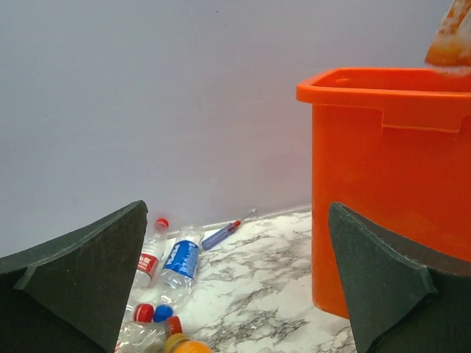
Q1. Sideways distance, fingertips to the orange-tinted bottle at (174, 341)? In metres, please.
A1. Left: 0.102 m

Q2. How far does the hand have to reach forward to get level with the orange-tinted bottle at (174, 341)? In metres, please.
A2. Approximately 0.009 m

